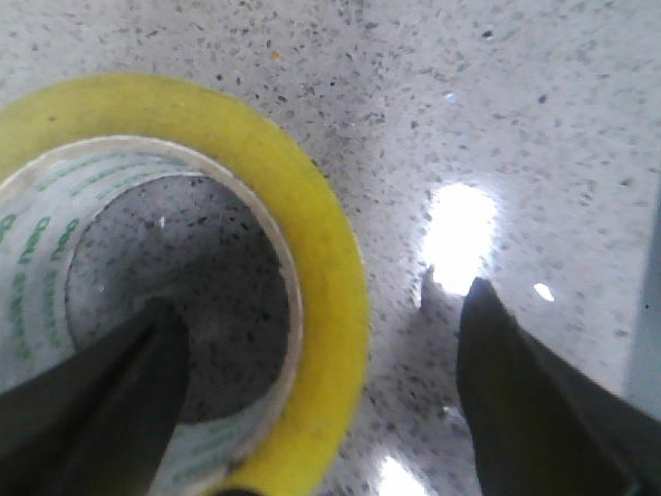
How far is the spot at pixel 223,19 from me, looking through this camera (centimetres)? 17.2cm
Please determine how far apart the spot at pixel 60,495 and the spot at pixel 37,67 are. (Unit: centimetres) 15.1cm
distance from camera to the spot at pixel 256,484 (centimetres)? 12.0cm
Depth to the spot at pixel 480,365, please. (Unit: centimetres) 10.9cm
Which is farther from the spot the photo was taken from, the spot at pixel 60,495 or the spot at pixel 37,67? The spot at pixel 37,67
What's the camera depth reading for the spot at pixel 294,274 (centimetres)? 12.1cm
